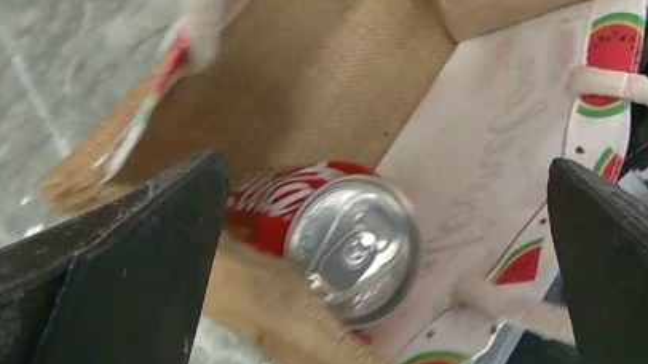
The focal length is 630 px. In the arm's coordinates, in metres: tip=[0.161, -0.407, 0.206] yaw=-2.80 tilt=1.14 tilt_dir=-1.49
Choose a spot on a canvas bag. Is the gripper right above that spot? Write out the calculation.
Canvas bag: pixel (391, 24)
Spot straight below the gripper: (278, 189)
Error right in the image: about 0.093 m
Error up in the image: about 0.102 m
Image right, in the arm's axes = (cos(yaw), sin(yaw)) = (cos(-2.80), sin(-2.80)) = (-0.942, -0.335)
Image up, in the arm's axes = (-sin(yaw), cos(yaw)) = (0.335, -0.942)
Move = error right * image right + error up * image up = 0.093 * (-0.942, -0.335) + 0.102 * (0.335, -0.942) = (-0.053, -0.127) m
Target = tip + move = (0.161, -0.407) + (-0.053, -0.127) = (0.108, -0.534) m
Distance to move = sqrt((-0.053)^2 + (-0.127)^2) = 0.138 m
Lined up (within 0.02 m)? 0.138 >= 0.02, so no
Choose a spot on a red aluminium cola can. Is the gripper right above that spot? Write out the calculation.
Red aluminium cola can: pixel (332, 217)
Spot straight below the gripper: (278, 189)
Error right in the image: about 0.014 m
Error up in the image: about -0.010 m
Image right, in the arm's axes = (cos(yaw), sin(yaw)) = (cos(-2.80), sin(-2.80)) = (-0.942, -0.335)
Image up, in the arm's axes = (-sin(yaw), cos(yaw)) = (0.335, -0.942)
Move = error right * image right + error up * image up = 0.014 * (-0.942, -0.335) + (-0.010) * (0.335, -0.942) = (-0.017, 0.005) m
Target = tip + move = (0.161, -0.407) + (-0.017, 0.005) = (0.144, -0.402) m
Distance to move = sqrt((-0.017)^2 + 0.005^2) = 0.018 m
Lined up (within 0.02 m)? 0.018 < 0.02, so yes
